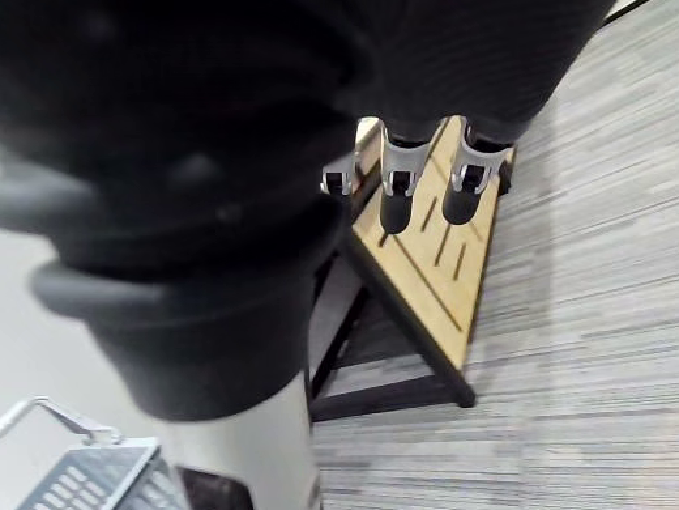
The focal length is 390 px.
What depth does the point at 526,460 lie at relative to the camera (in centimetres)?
69.6

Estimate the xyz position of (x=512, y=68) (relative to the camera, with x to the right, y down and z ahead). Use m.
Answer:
(0.031, -0.033, 0.073)

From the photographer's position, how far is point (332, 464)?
0.99 meters

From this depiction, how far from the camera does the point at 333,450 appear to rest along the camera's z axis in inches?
40.57

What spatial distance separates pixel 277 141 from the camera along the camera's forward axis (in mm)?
63

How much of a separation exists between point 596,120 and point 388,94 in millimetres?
1716

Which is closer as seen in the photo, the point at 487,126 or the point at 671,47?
the point at 487,126

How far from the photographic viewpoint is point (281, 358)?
98mm

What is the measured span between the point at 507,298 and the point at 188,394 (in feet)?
3.51

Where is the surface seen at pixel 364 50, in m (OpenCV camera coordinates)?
(0.004, -0.032, 0.064)

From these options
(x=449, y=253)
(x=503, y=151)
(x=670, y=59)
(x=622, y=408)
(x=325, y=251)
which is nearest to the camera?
(x=325, y=251)

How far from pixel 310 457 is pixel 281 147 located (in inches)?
4.15

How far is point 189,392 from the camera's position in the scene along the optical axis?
93 millimetres

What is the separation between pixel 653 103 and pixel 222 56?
1684mm

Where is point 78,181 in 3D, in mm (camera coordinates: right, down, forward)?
(-42, -12, 63)

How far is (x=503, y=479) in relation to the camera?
700mm

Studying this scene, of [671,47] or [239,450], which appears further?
[671,47]

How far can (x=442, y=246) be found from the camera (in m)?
0.96

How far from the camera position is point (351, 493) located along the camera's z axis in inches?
34.95

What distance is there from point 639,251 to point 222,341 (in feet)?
3.48

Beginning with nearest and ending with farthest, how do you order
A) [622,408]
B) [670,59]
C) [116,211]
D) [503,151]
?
[116,211], [503,151], [622,408], [670,59]

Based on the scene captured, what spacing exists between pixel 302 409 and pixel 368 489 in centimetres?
89.3

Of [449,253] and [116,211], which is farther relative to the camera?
[449,253]
